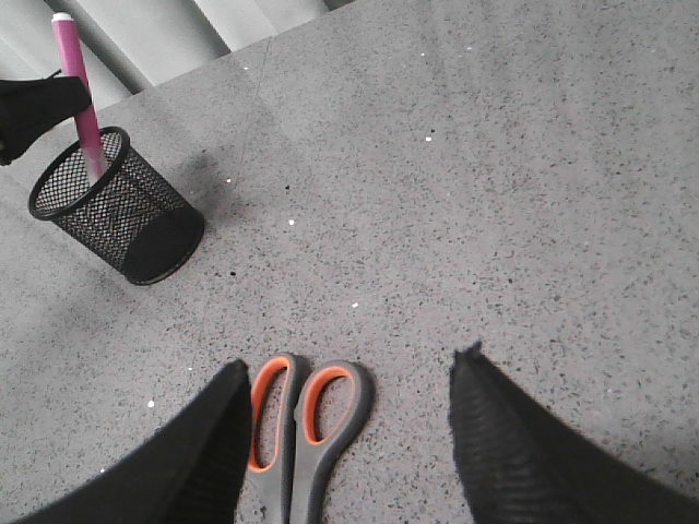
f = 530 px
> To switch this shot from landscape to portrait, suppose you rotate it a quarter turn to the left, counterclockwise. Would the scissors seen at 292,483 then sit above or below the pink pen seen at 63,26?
Above.
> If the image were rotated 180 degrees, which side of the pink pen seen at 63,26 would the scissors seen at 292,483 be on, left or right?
Left.
